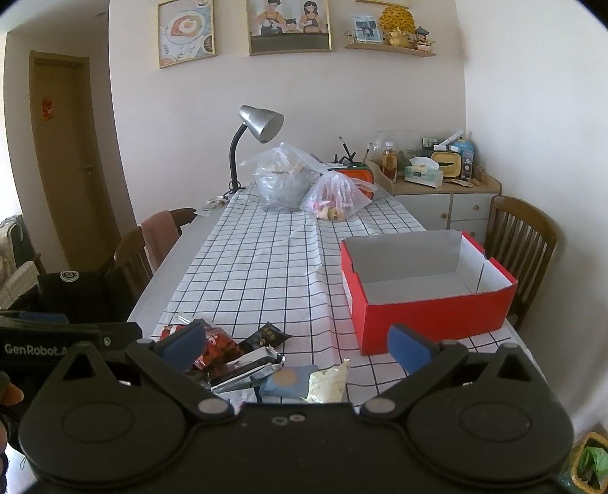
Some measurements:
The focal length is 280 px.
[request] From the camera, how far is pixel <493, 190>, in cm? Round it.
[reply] 108 centimetres.
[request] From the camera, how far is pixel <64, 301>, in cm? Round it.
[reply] 62 centimetres.
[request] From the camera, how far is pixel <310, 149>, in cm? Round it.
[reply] 128 centimetres.
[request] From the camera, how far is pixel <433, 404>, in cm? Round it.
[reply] 5 centimetres.
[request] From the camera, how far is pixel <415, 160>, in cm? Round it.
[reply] 114 centimetres.
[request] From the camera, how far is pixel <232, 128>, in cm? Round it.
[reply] 120 centimetres.
